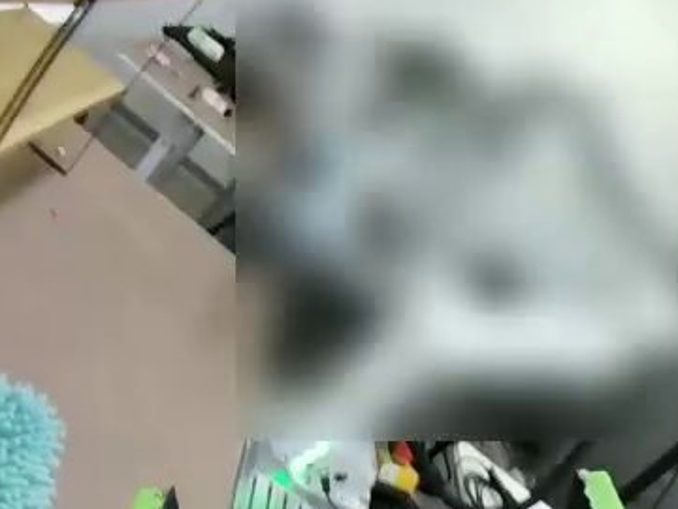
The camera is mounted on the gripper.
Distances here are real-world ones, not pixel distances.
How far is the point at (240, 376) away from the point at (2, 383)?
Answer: About 16.0 inches apart.
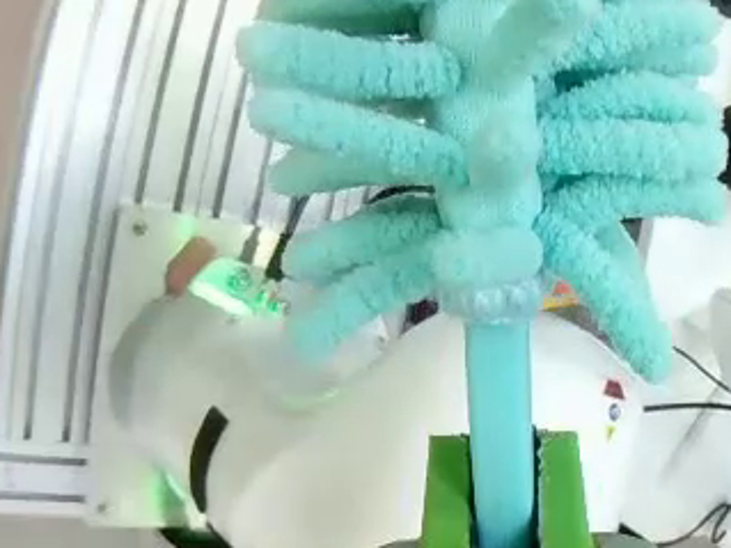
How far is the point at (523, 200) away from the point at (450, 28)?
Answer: About 0.9 inches apart.
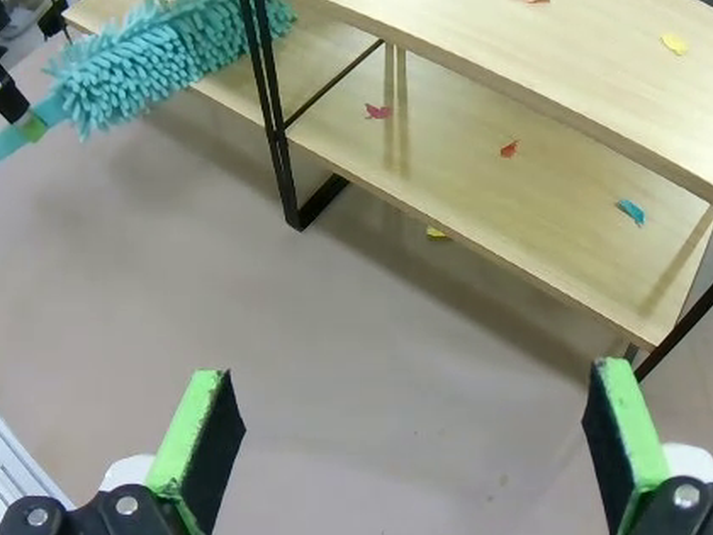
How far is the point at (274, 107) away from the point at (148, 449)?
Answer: About 14.2 inches apart.
